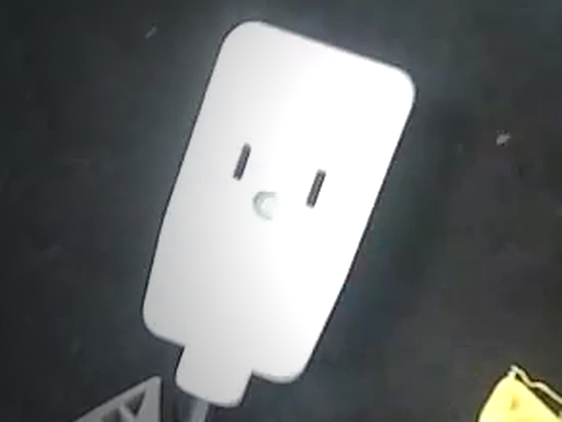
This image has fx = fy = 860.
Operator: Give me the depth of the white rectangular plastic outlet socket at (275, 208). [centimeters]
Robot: about 13 cm
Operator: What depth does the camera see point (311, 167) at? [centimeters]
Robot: about 13 cm
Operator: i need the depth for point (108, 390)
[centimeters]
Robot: about 16 cm
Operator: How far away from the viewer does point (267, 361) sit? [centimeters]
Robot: about 13 cm
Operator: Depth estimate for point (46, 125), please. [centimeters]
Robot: about 16 cm
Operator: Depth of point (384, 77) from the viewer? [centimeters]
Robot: about 13 cm
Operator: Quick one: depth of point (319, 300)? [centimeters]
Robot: about 13 cm
